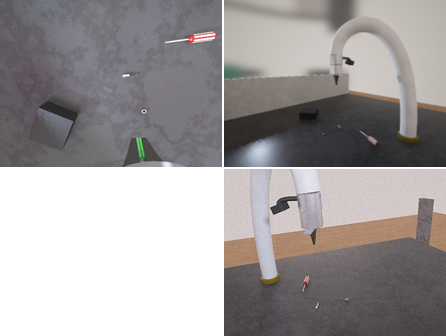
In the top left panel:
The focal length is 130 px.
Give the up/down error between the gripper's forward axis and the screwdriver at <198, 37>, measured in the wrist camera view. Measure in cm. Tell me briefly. Looks like 11.1 cm up.
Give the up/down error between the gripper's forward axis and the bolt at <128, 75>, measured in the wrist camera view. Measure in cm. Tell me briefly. Looks like 1.8 cm up.
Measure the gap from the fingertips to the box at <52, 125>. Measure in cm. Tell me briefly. roughly 30.5 cm
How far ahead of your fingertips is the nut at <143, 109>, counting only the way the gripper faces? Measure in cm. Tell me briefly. About 24.5 cm.
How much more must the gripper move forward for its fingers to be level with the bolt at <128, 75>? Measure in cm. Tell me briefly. Estimated 24.4 cm.
